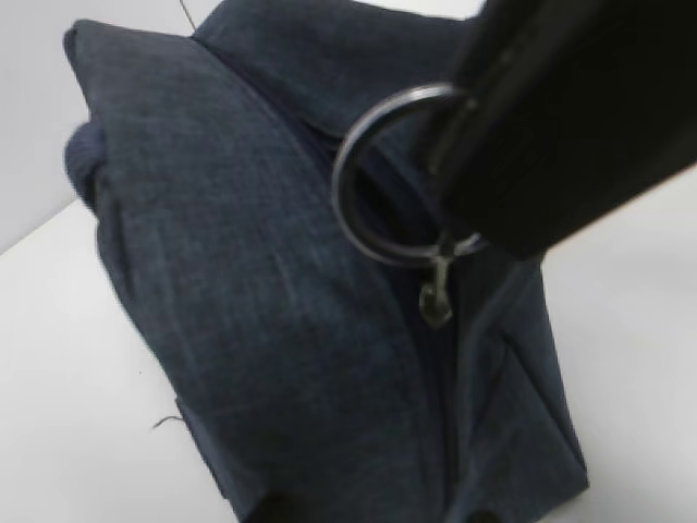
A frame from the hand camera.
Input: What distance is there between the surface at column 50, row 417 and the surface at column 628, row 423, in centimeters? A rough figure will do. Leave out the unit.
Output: 33
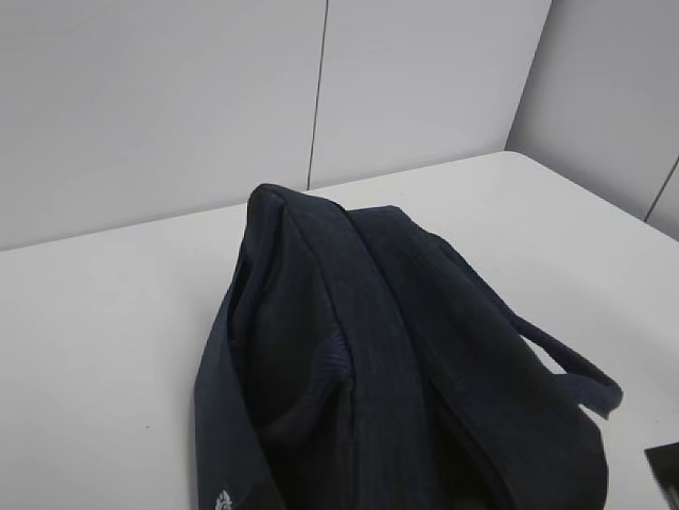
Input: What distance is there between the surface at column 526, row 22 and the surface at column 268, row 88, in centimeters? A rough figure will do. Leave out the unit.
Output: 40
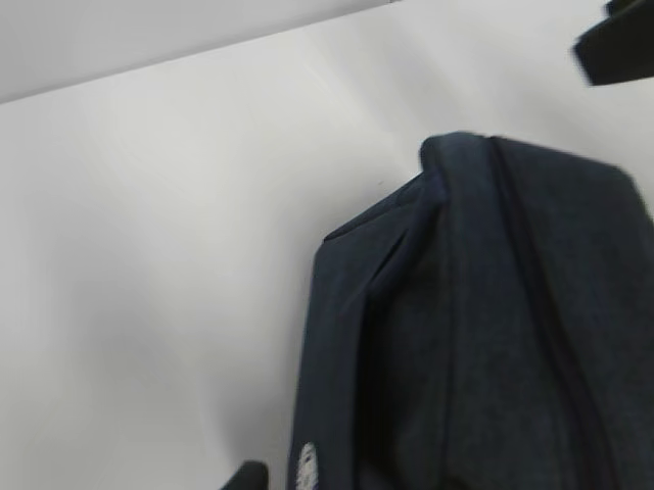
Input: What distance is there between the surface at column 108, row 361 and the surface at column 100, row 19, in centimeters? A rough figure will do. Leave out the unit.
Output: 27
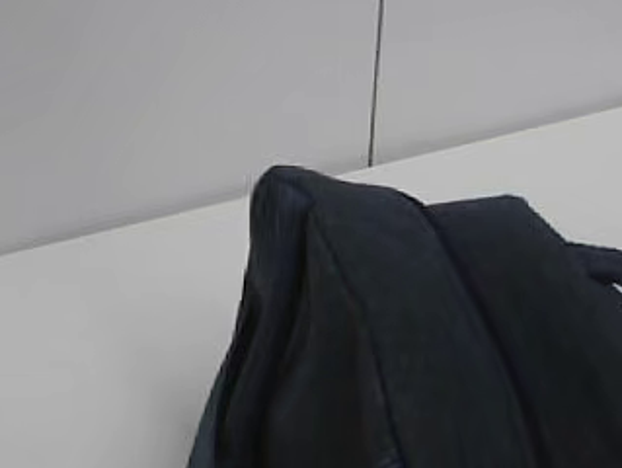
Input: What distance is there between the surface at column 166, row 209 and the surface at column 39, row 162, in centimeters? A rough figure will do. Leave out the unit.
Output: 9
